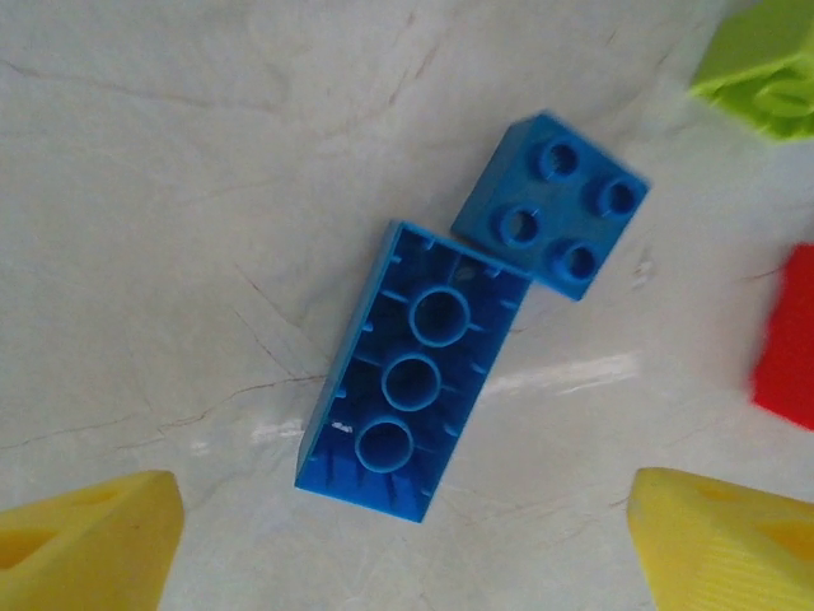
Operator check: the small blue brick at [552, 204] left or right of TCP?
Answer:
right
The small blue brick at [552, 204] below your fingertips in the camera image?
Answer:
no
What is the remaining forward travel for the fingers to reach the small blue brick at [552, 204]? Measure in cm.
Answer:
approximately 4.0cm
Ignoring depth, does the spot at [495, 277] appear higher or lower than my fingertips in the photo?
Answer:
higher
